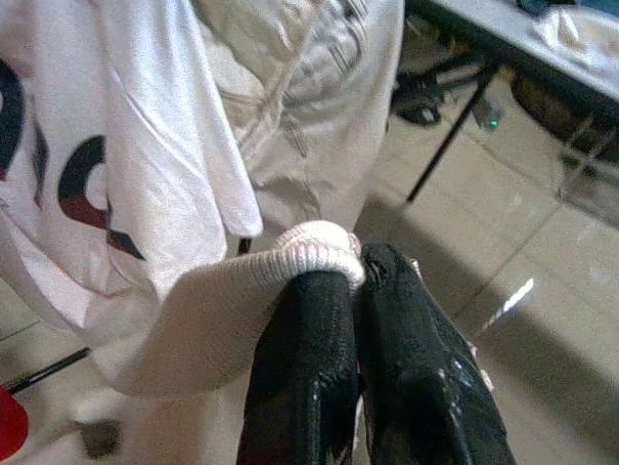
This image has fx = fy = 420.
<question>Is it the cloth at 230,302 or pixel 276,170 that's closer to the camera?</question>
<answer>That's the cloth at 230,302.</answer>
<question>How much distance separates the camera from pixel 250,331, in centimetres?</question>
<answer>The depth is 8.8 cm.</answer>
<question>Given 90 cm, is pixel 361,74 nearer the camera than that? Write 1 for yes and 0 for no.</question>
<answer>1</answer>
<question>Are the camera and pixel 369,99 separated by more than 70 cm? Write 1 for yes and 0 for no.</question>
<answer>0</answer>
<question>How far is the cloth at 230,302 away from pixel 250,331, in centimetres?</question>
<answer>roughly 0.7 cm</answer>
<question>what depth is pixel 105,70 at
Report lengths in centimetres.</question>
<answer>About 29.4 cm.</answer>
